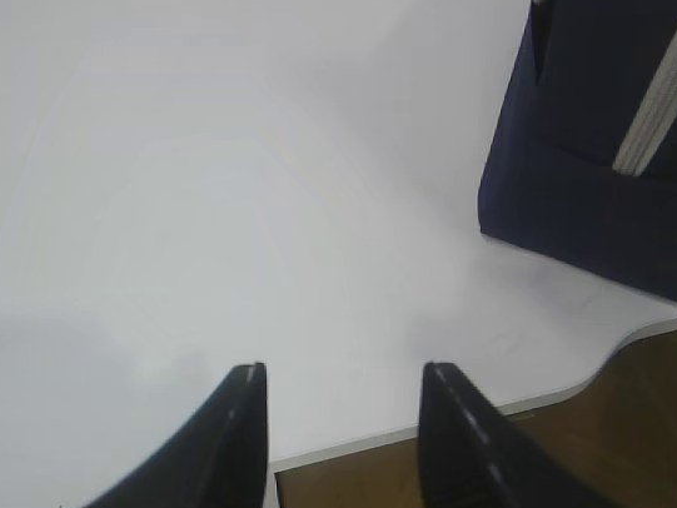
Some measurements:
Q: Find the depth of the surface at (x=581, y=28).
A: about 27.2 centimetres
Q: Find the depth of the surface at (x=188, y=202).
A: about 45.0 centimetres
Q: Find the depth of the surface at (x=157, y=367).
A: about 37.2 centimetres
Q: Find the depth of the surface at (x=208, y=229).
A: about 43.3 centimetres
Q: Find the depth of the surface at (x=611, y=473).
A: about 106.0 centimetres
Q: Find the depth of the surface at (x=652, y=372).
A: about 117.2 centimetres
